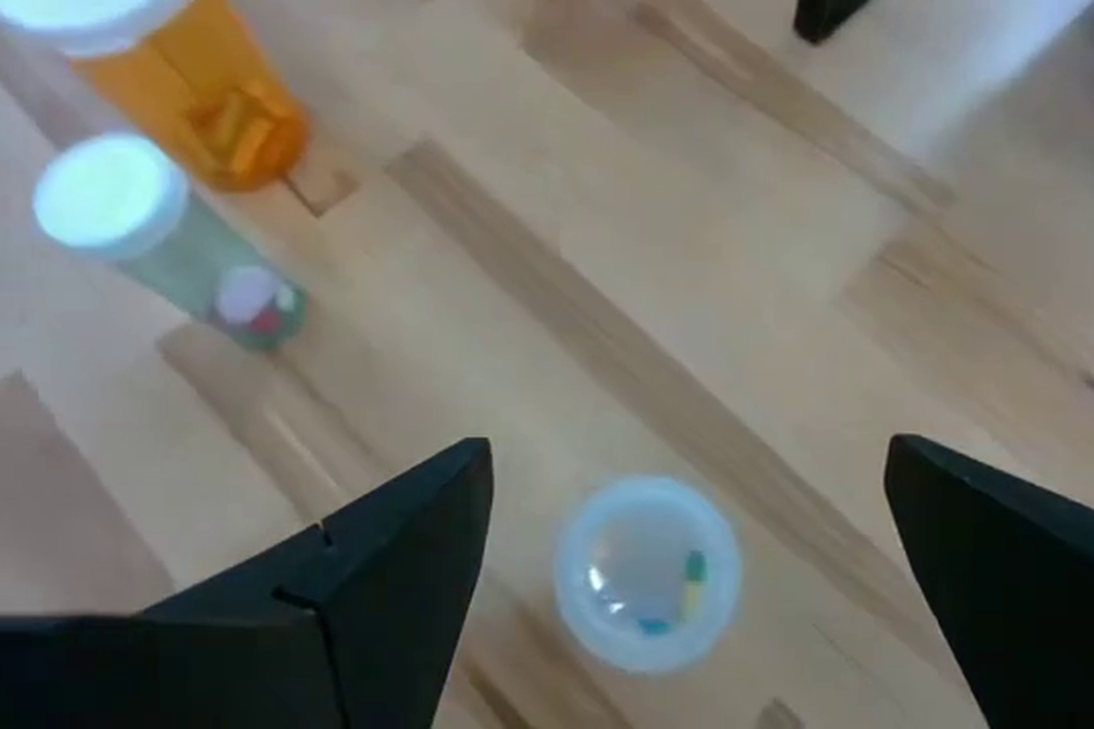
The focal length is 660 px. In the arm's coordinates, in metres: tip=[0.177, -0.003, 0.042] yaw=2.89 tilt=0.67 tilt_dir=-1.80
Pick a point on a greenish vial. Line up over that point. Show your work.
Greenish vial: pixel (173, 241)
Where the gripper would land: (686, 504)
Error right in the picture ≈ -0.113 m
Error up in the picture ≈ 0.050 m
Picture right, in the arm's axes = (cos(yaw), sin(yaw)) = (cos(2.89), sin(2.89)) = (-0.969, 0.249)
Picture up, in the arm's axes = (-sin(yaw), cos(yaw)) = (-0.249, -0.969)
Move = error right · picture right + error up · picture up = -0.113 · (-0.969, 0.249) + 0.050 · (-0.249, -0.969) = (0.097, -0.077) m
Goal = tip + move = (0.177, -0.003) + (0.097, -0.077) = (0.274, -0.080) m
Distance to move = √(0.097² + (-0.077)²) = 0.124 m
Lined up to begin with (within 0.02 m)? 0.124 ≥ 0.02, so no
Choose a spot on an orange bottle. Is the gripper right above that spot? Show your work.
Orange bottle: pixel (191, 92)
Where the gripper would land: (686, 504)
Error right in the picture ≈ -0.131 m
Error up in the picture ≈ 0.103 m
Picture right, in the arm's axes = (cos(yaw), sin(yaw)) = (cos(2.89), sin(2.89)) = (-0.969, 0.249)
Picture up, in the arm's axes = (-sin(yaw), cos(yaw)) = (-0.249, -0.969)
Move = error right · picture right + error up · picture up = -0.131 · (-0.969, 0.249) + 0.103 · (-0.249, -0.969) = (0.101, -0.132) m
Goal = tip + move = (0.177, -0.003) + (0.101, -0.132) = (0.278, -0.135) m
Distance to move = √(0.101² + (-0.132)²) = 0.166 m
Lined up (within 0.02 m)? 0.166 ≥ 0.02, so no
